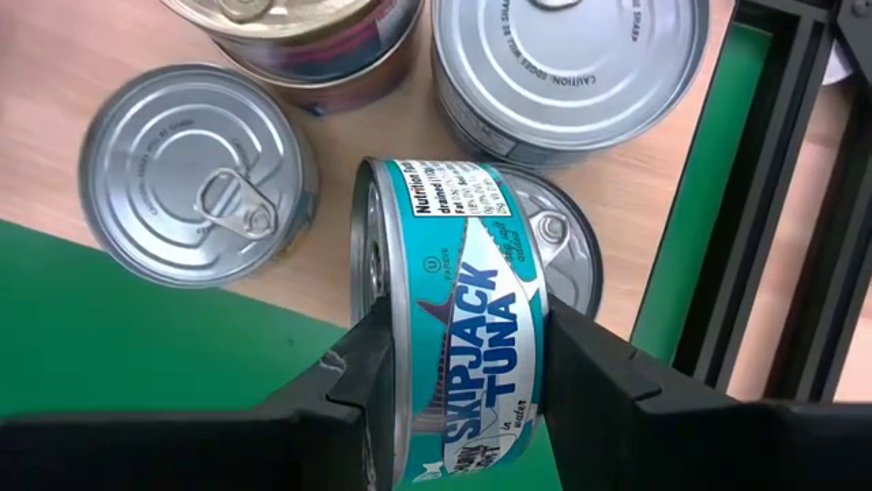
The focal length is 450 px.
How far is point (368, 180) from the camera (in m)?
0.126
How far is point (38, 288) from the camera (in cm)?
24.5
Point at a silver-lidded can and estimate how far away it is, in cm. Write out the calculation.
Position in the image: (570, 248)
Edges: (532, 175), (595, 314)
Span in pixels = √((595 - 532)² + (314 - 175)²) = 153 px
True span ≈ 5.9 cm
Distance = focal length × true span / span in pixels = 450 × 5.9 / 153 = 17.4 cm
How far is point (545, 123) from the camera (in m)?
0.135
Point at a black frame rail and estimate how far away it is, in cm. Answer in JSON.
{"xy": [743, 206], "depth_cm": 22.8}
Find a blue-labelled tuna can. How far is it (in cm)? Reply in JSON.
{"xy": [463, 341], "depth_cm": 8.8}
